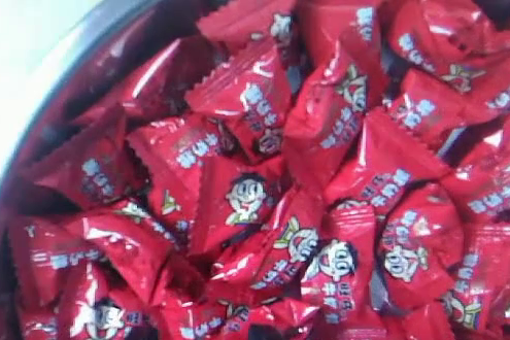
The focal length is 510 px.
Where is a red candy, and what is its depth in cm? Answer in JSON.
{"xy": [420, 242], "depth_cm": 15.6}
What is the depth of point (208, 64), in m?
0.146
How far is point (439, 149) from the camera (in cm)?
15.5
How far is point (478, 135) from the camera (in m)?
0.157
